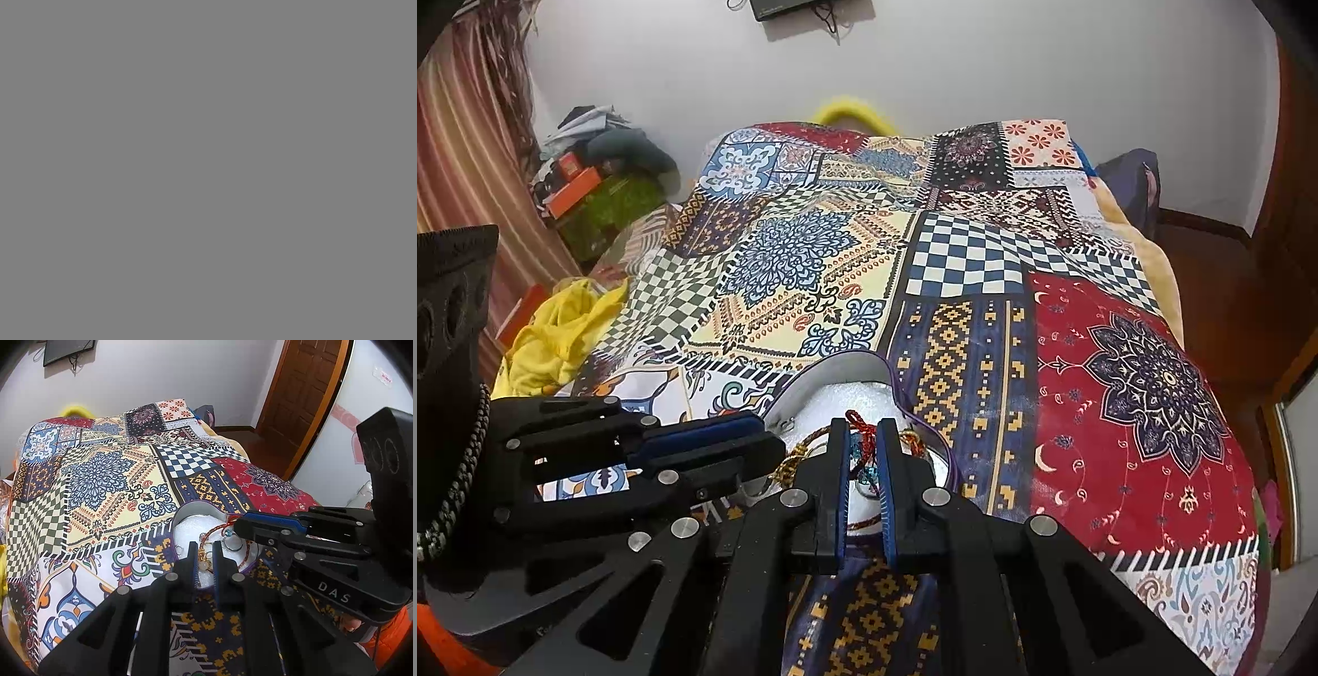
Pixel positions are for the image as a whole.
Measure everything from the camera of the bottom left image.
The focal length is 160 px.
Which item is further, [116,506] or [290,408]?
[290,408]

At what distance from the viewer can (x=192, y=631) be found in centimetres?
11.6

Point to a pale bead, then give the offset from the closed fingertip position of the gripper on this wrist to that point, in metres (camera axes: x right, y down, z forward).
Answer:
[203, 566], offset (-0.003, 0.020, 0.012)

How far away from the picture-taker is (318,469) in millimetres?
907

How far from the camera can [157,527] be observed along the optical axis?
0.616 ft

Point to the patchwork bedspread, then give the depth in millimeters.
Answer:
[108,484], 203 millimeters

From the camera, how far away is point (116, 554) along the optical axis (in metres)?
0.156

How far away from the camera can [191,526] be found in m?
0.176

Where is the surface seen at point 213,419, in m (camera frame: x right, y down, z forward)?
(0.053, -0.766, 1.252)

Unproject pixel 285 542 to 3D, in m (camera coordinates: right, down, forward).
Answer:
(0.050, 0.022, 0.091)

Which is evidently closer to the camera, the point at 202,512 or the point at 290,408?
the point at 202,512

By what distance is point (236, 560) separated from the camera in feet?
0.506

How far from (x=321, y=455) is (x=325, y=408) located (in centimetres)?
34.0

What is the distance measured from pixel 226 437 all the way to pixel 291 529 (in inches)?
71.76

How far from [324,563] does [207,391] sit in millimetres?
1665

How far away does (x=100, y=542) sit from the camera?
0.512 ft

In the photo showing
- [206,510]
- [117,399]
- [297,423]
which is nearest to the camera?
[206,510]

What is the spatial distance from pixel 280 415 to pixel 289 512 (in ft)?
5.986

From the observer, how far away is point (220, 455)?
0.335 metres
